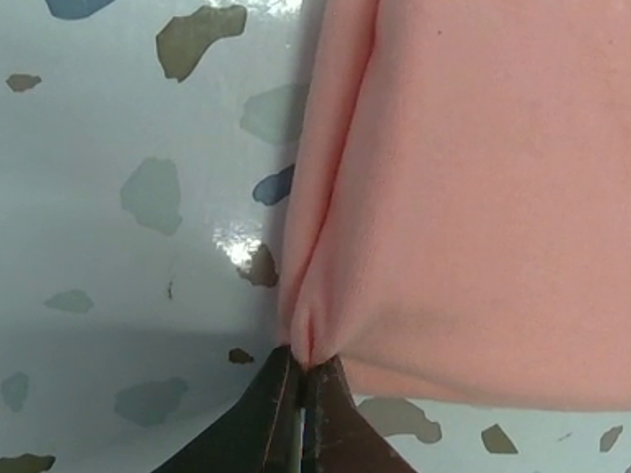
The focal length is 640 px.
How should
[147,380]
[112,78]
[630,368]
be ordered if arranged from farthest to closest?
1. [630,368]
2. [147,380]
3. [112,78]

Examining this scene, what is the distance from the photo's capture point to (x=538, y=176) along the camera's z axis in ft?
0.50

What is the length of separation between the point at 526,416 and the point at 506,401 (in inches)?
1.11

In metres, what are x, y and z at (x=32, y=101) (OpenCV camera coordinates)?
(-0.050, -0.024, 0.115)

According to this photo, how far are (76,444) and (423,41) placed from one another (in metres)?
0.11

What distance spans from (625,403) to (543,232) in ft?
0.21

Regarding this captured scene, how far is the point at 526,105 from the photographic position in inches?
5.81

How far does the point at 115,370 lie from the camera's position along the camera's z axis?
13.5 centimetres

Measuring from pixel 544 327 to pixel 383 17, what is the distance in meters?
0.09

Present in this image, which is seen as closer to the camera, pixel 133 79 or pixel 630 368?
pixel 133 79

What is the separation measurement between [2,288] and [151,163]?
36 mm

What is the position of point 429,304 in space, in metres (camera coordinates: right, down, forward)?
(0.026, 0.016, 0.147)

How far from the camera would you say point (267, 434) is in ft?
0.30

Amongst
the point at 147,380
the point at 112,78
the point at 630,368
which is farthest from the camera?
the point at 630,368

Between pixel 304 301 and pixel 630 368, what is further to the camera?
pixel 630 368

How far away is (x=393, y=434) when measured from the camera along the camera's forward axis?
0.17 metres

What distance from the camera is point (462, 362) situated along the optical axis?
156 mm

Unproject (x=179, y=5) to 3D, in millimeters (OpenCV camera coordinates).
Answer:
(-25, -42, 119)

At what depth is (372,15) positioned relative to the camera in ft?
0.42

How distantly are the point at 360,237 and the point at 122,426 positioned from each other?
0.07m

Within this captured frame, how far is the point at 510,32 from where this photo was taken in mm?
141

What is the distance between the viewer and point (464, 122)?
141 mm
